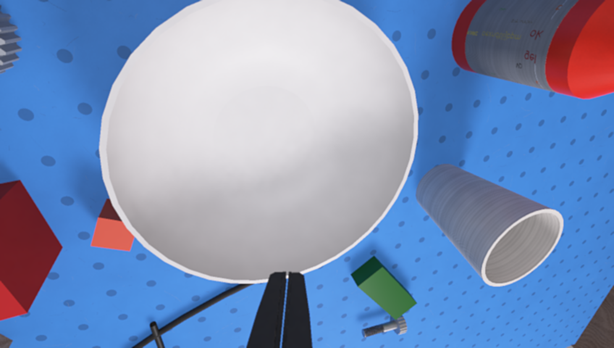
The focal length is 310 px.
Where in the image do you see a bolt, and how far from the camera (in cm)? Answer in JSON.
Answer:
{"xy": [386, 326], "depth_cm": 38.4}

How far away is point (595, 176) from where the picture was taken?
0.398m

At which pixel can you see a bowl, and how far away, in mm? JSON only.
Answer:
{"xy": [258, 136], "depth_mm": 229}

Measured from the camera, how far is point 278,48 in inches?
7.79

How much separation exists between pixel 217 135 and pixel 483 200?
0.684 feet

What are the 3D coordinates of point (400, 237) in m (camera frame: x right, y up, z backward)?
(0.101, -0.069, -0.336)

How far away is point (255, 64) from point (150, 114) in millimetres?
72

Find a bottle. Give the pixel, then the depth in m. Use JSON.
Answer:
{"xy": [539, 43], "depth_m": 0.182}

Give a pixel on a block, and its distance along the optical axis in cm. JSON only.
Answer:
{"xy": [111, 230], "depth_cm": 20.6}

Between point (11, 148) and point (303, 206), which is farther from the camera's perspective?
point (303, 206)

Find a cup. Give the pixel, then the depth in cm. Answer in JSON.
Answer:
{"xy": [486, 220], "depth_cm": 23.1}

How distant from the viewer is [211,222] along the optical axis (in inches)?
9.16

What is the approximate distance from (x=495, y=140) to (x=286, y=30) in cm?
24.4

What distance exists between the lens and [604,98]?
33.4cm

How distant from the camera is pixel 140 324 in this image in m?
0.281

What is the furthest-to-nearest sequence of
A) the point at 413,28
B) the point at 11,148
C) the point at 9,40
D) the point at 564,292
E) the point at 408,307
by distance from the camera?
the point at 564,292 > the point at 408,307 > the point at 413,28 > the point at 11,148 > the point at 9,40

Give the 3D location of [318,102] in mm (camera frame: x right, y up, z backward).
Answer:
(8, 53, -230)

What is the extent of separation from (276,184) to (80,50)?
0.151 metres

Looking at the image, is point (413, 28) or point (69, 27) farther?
point (413, 28)

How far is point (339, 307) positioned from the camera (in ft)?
1.181

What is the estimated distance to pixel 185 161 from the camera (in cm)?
21.6

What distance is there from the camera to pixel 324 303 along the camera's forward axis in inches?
13.72
